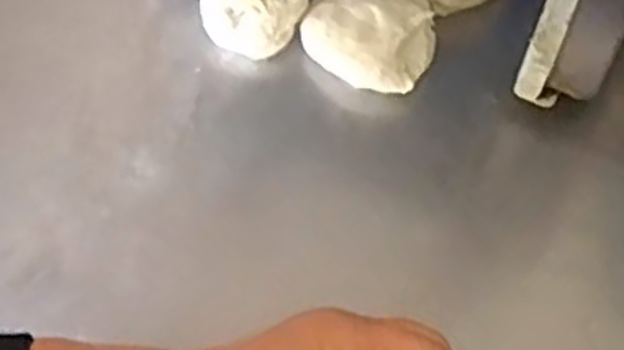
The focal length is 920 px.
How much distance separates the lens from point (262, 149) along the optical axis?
53.9 cm

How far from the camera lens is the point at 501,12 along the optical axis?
570mm

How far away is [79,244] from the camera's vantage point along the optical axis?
518 millimetres

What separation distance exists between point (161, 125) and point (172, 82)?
0.093 ft

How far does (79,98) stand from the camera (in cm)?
55.9

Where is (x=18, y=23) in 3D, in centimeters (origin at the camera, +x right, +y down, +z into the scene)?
(-18.0, -9.3, 58.6)

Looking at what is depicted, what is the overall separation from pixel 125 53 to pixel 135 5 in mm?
32

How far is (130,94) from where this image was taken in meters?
0.557

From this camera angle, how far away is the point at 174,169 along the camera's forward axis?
538 millimetres

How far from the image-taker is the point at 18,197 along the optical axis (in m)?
0.535

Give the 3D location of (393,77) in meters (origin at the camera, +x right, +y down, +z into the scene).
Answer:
(0.047, -0.056, 0.528)

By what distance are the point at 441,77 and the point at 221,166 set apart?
0.145 m

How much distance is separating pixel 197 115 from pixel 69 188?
0.274 feet

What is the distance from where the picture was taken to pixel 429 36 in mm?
538

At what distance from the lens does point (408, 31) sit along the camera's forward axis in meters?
0.524

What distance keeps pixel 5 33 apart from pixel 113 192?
131 millimetres

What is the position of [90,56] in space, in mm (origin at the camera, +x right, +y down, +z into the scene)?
(-132, -72, 569)

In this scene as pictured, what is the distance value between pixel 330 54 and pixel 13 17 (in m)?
0.205
